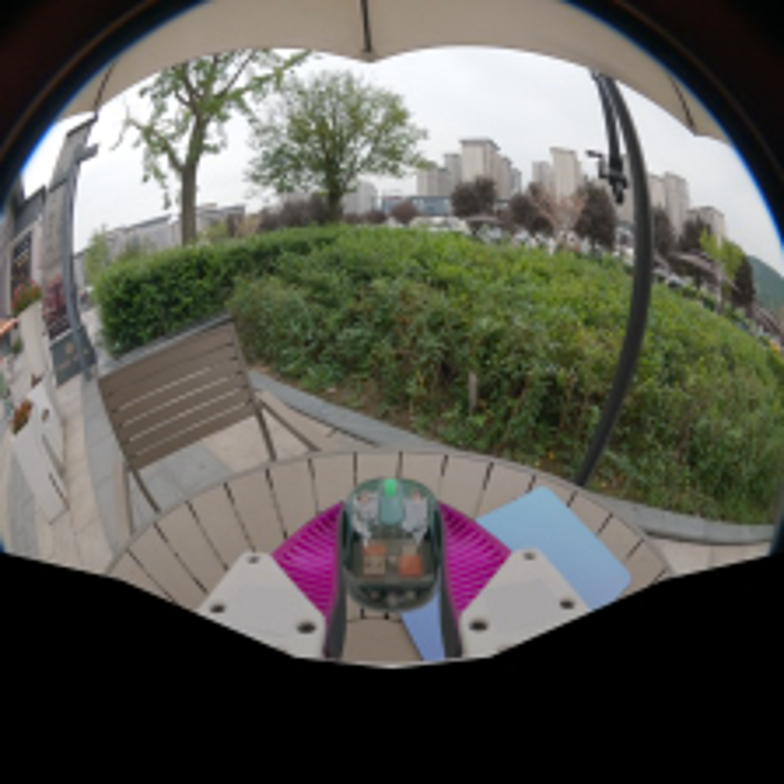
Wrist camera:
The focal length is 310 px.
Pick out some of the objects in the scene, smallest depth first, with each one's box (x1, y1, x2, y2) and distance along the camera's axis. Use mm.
- light blue folder: [402, 486, 630, 662], 340 mm
- brown slatted chair: [98, 315, 332, 532], 688 mm

